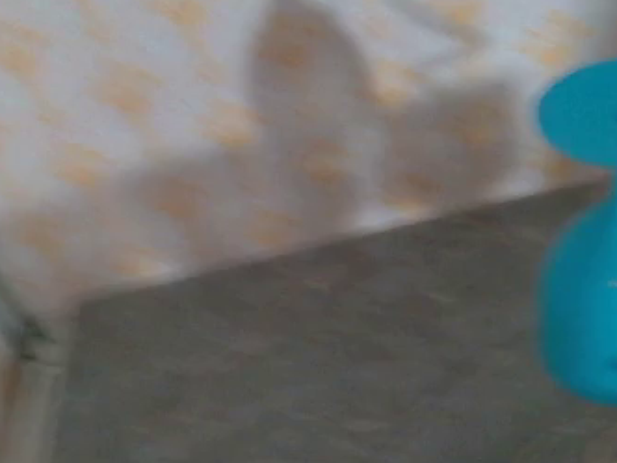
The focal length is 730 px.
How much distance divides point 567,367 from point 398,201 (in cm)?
34.4

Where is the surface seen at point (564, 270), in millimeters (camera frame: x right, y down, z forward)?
(130, 20, 377)

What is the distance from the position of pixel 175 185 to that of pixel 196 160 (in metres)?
0.034

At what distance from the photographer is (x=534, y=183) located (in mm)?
720

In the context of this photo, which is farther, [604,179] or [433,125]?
[604,179]

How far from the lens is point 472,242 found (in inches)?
27.45

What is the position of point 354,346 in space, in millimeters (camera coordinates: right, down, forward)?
(40, 101, 642)

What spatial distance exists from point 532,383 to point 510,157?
0.225m

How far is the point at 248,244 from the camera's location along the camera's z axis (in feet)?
2.429

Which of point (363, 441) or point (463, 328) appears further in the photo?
point (463, 328)

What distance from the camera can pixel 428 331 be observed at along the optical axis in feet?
2.085

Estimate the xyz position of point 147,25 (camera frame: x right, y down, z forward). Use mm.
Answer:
(-127, -164, 574)

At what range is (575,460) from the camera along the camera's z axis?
1.725 ft

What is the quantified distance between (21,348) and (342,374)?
365 millimetres

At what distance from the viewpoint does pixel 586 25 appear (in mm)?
613

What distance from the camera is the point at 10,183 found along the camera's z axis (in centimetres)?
66.3

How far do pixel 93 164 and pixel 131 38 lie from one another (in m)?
0.134

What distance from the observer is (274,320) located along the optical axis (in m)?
0.684

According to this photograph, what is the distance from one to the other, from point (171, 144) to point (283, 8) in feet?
0.525

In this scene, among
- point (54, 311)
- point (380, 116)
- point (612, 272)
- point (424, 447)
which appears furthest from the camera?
point (54, 311)

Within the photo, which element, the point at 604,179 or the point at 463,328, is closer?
the point at 463,328

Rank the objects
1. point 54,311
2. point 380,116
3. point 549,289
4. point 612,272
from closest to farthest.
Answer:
point 612,272
point 549,289
point 380,116
point 54,311

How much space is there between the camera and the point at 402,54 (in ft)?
2.016
